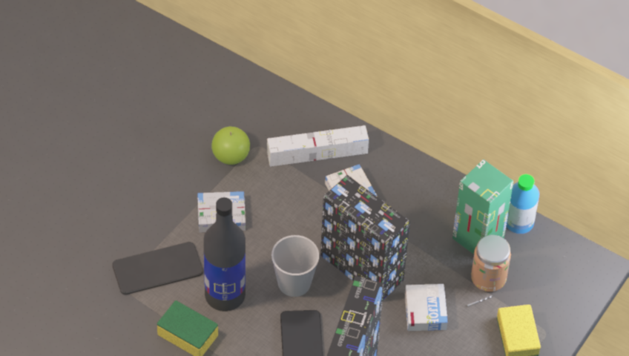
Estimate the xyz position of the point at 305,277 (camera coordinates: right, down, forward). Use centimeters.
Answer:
(-1.7, 18.2, 439.7)

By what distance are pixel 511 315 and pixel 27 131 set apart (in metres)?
1.018

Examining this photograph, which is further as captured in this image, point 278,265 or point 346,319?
point 278,265

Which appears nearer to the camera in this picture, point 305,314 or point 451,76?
point 305,314

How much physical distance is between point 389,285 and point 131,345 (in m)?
0.491

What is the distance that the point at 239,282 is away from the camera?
4.383 meters

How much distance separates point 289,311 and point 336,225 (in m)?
0.188

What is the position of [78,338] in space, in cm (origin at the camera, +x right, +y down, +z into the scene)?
(-43.4, 29.6, 440.3)

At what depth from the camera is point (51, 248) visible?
177.73 inches

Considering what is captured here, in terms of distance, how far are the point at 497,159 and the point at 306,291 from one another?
0.621 m

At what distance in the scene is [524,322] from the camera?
4.409 metres

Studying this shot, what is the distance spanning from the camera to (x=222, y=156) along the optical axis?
15.061ft

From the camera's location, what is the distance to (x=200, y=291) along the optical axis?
14.657 ft

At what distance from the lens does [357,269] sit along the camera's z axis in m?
4.446

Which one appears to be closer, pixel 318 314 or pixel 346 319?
pixel 346 319

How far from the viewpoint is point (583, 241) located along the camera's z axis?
4.554 m

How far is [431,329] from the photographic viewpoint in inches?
174.36
